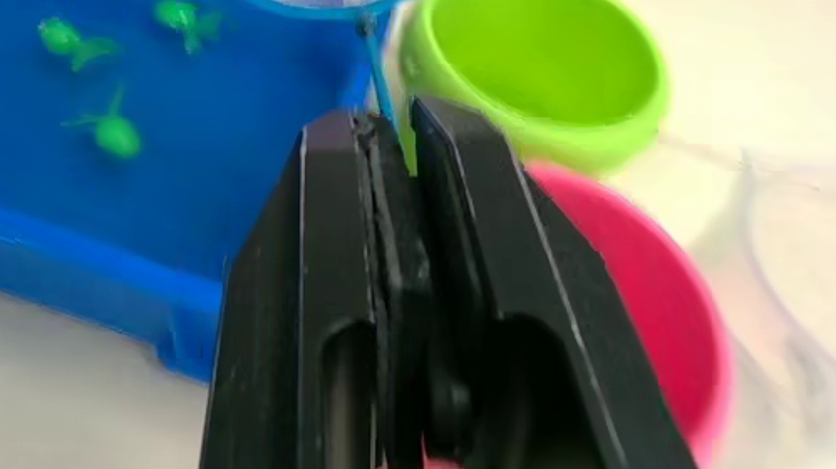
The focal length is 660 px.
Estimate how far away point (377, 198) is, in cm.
7.0
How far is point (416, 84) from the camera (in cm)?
28.5
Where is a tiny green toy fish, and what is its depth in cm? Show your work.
Position in the image: (175, 14)
Edges: (154, 15), (214, 37)
Span in the image = √((214 − 154)² + (37 − 15)²) = 64 px
Actual span ≈ 3.4 cm
Depth = focal length × actual span / span in the image = 660 × 3.4 / 64 = 35.1 cm
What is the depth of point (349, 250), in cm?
6.2
